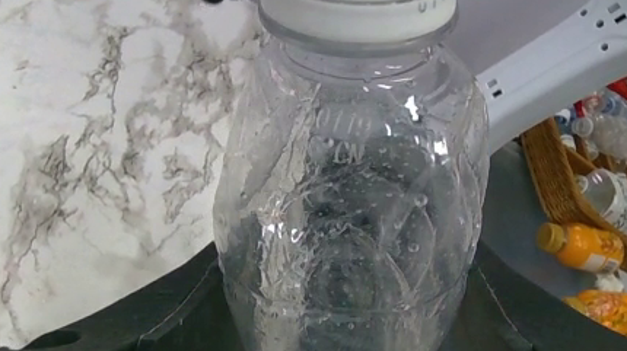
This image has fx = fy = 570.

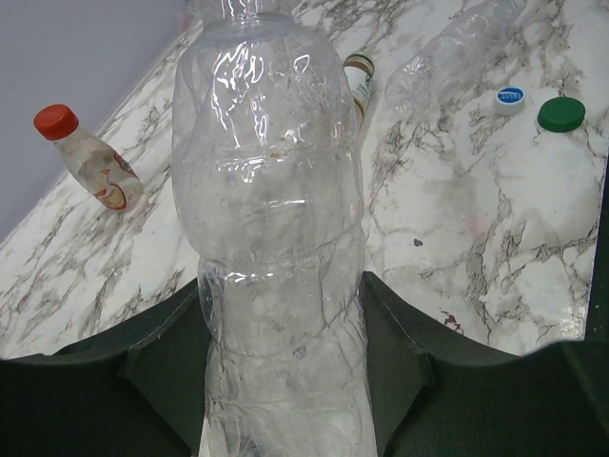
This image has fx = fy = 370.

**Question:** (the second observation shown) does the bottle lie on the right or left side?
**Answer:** left

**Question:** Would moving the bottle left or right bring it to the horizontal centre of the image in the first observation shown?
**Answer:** left

